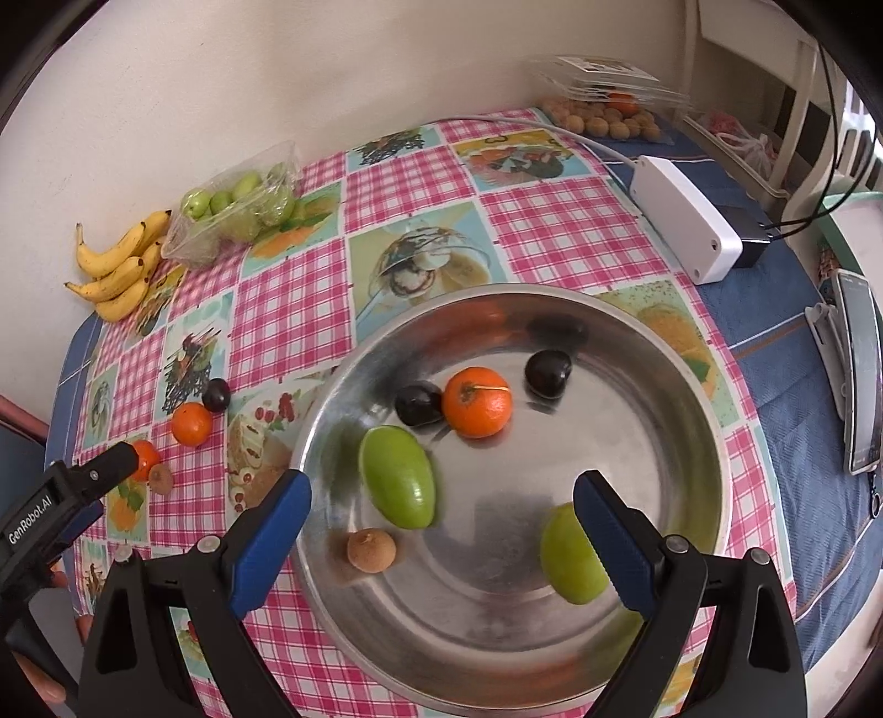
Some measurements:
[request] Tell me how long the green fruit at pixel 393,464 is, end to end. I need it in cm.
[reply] ~5.5 centimetres.
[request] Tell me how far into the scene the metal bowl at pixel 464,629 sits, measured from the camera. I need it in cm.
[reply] ~14.4 centimetres.
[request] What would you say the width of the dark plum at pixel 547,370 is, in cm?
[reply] ~2.4 centimetres.
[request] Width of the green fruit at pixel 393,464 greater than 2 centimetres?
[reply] Yes.
